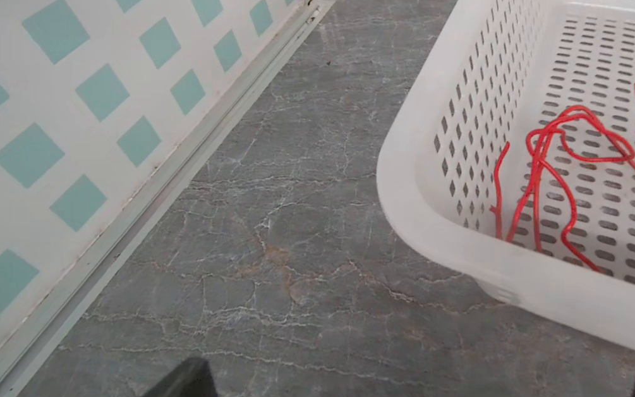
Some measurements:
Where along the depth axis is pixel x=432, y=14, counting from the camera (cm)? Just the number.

37.5

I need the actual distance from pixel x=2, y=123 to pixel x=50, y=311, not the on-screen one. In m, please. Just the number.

0.119

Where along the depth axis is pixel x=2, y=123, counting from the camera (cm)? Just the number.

30.9

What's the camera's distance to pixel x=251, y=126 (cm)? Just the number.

34.5

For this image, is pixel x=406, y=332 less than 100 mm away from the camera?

No

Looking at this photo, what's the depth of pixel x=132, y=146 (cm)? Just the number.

38.7

